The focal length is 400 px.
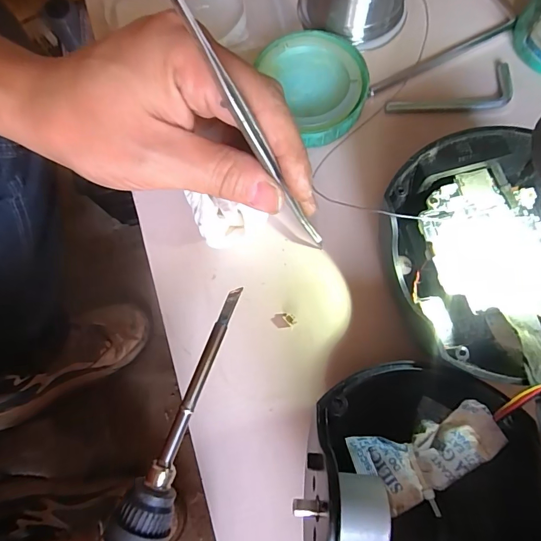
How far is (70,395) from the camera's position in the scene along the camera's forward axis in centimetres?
62.3

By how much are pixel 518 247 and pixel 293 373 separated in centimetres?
11.9

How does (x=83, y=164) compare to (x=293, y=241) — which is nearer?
(x=83, y=164)

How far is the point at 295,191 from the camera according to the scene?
0.180 meters

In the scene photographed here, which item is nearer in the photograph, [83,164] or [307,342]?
[83,164]

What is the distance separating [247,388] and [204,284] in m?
0.059

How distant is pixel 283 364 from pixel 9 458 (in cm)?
62.7

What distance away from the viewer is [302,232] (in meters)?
0.220

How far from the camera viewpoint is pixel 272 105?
0.533 feet

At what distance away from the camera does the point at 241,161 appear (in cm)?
17.8

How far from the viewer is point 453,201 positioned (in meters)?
0.186

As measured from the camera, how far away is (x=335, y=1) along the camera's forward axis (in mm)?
223

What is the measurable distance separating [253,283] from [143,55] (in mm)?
114

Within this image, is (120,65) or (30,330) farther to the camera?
(30,330)

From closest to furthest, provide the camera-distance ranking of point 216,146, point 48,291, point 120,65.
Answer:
point 120,65 → point 216,146 → point 48,291

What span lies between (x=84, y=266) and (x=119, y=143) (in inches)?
23.29

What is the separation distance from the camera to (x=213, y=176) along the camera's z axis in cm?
17.7

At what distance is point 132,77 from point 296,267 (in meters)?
0.115

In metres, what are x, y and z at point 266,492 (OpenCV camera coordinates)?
(-0.002, 0.105, 0.189)

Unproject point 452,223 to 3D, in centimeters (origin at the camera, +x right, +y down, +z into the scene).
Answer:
(8.3, -2.2, 18.4)

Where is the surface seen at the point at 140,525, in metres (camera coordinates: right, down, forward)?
(-0.045, 0.088, 0.137)

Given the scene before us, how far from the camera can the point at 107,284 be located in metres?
0.687

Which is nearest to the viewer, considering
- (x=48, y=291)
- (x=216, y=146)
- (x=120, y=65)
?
(x=120, y=65)
